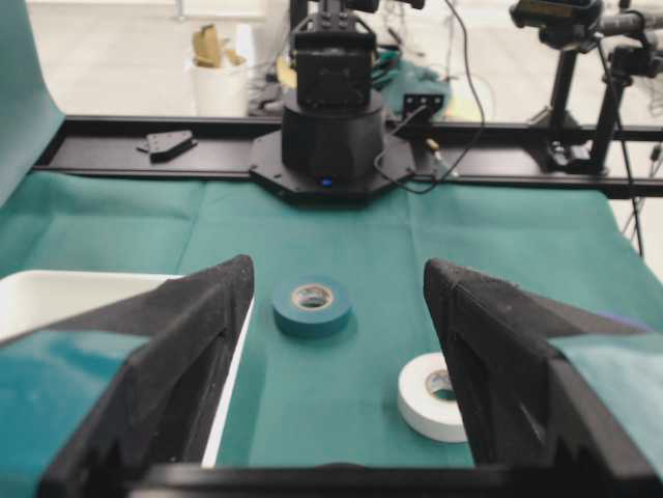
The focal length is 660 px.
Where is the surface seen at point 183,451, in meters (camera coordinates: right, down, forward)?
(-0.026, 0.039, 0.125)

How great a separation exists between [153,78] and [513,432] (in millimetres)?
3399

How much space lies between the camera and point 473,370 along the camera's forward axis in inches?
5.31

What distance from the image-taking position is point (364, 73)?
2.410 feet

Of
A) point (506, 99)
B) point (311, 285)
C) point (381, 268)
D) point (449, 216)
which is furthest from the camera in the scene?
point (506, 99)

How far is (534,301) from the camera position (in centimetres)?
11.8

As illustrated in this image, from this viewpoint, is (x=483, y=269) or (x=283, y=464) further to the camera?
(x=483, y=269)

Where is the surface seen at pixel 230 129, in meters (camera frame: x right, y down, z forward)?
(-0.127, -0.163, 0.930)

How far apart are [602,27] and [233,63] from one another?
4.230 feet

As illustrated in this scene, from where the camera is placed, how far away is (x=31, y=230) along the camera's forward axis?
0.717 m

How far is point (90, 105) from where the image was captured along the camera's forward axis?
297.0 centimetres

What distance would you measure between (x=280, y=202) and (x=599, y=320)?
2.233 ft

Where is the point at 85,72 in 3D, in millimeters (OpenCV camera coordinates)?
(-1202, -882, 3363)

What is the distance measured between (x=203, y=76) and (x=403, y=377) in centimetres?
136.5

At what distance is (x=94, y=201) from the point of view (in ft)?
2.501

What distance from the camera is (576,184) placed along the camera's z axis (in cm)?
81.9

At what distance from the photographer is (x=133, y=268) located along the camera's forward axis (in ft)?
2.157

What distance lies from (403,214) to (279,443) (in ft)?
1.183

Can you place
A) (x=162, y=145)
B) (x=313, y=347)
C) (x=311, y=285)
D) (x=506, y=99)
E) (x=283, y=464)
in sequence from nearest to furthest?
1. (x=283, y=464)
2. (x=313, y=347)
3. (x=311, y=285)
4. (x=162, y=145)
5. (x=506, y=99)

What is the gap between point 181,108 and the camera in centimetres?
294.3

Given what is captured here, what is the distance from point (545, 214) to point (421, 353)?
0.302m

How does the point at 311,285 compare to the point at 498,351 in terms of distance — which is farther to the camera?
the point at 311,285

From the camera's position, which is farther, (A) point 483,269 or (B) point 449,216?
(B) point 449,216
